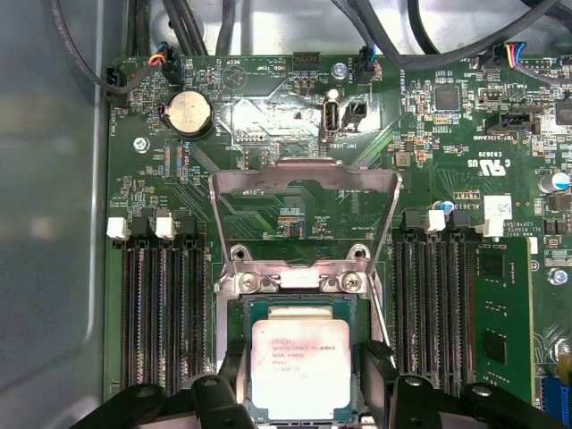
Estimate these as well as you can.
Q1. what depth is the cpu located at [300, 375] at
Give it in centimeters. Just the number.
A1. 15.3

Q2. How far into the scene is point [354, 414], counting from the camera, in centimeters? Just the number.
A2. 15.4

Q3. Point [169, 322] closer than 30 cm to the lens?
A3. yes

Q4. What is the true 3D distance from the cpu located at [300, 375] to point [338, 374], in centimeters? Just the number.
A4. 1.6

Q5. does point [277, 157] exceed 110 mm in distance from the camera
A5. yes

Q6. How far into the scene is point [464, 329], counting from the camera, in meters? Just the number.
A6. 0.159

